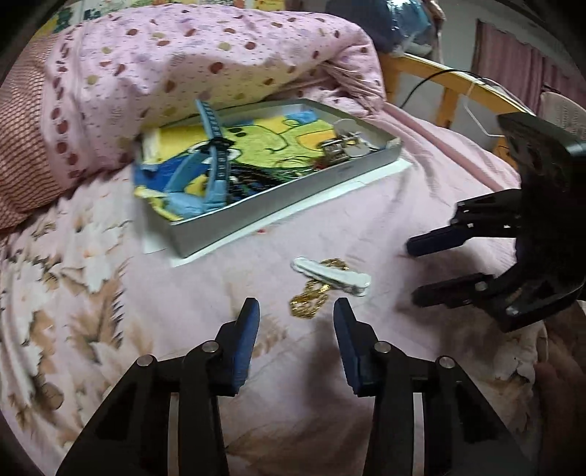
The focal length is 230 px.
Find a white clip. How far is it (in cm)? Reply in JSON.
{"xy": [355, 283], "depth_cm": 14.9}
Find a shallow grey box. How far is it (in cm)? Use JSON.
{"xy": [190, 235], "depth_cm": 15.4}
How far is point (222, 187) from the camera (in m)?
0.166
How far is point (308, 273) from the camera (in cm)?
16.1
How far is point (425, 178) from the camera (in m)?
0.290
